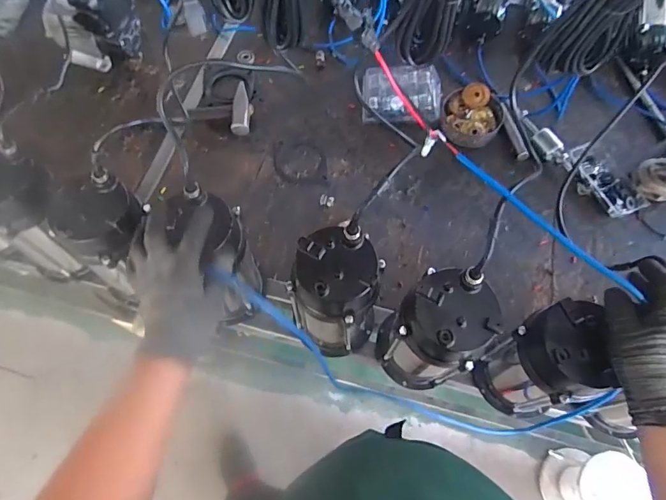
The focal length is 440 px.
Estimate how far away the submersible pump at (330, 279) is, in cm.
68.1
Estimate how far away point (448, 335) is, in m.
0.598
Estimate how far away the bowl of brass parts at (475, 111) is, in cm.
97.4
